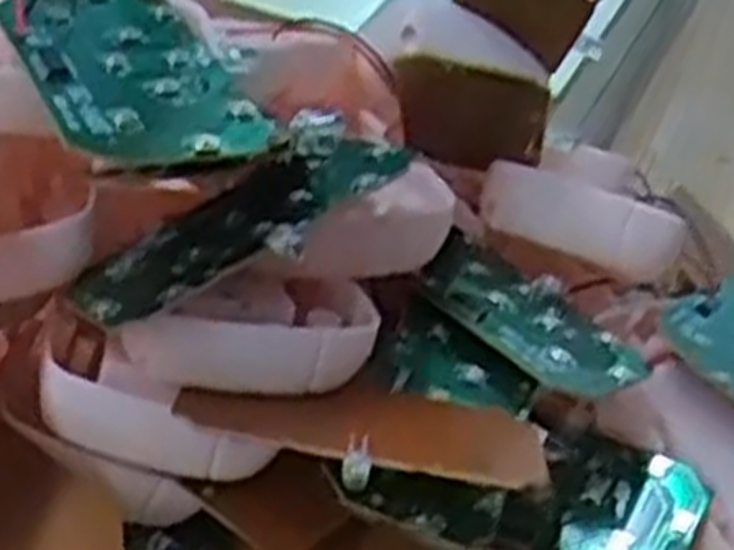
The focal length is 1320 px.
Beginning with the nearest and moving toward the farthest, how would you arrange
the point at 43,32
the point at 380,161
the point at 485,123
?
the point at 43,32 < the point at 380,161 < the point at 485,123

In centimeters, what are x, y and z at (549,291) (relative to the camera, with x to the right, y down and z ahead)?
(4.6, 0.4, 33.2)

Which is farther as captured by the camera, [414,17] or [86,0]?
[414,17]

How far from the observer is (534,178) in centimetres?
33.9

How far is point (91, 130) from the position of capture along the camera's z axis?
0.227m

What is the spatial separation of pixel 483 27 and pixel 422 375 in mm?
104

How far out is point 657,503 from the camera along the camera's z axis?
12.35 inches

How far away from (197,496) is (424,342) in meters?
0.064

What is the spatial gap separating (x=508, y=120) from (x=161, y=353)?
11.2 centimetres

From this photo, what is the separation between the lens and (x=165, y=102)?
23.8 centimetres

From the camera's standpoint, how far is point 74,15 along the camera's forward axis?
0.861 ft

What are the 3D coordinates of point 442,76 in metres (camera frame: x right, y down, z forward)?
(0.018, -0.047, 0.310)

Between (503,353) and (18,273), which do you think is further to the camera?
(503,353)

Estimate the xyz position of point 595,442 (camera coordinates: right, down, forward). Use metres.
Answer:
(0.056, 0.041, 0.326)

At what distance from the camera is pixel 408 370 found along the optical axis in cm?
30.0

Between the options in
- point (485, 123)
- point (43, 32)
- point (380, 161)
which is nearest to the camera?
point (43, 32)

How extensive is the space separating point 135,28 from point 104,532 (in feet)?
0.336

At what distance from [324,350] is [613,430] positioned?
0.316 feet

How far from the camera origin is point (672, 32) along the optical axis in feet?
2.103

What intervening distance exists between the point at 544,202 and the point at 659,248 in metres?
0.032

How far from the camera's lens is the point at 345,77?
13.70 inches

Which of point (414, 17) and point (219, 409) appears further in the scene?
point (414, 17)

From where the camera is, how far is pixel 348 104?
353 mm
